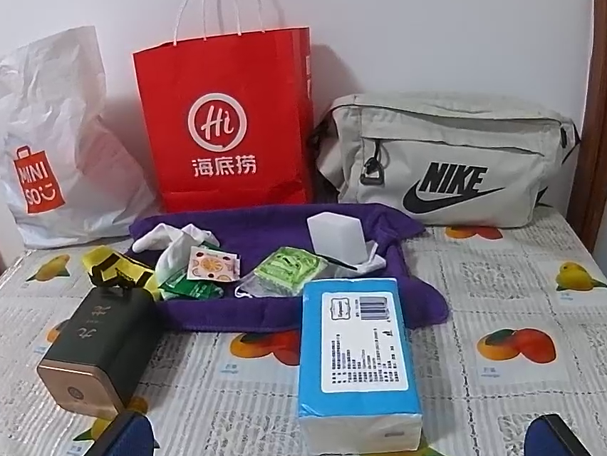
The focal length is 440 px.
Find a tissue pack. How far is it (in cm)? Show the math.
Pixel: (360, 354)
Opposite edges: (298, 369), (413, 365)
Size in pixels = √((413 - 298)² + (369 - 365)²) = 115 px
Physical size ≈ 8.9 cm
Depth = focal length × physical size / size in pixels = 440 × 8.9 / 115 = 34.1 cm
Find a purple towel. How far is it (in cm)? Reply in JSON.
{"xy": [260, 311], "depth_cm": 43.5}
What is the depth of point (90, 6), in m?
0.53
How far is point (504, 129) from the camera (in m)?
0.56
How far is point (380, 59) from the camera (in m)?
0.62
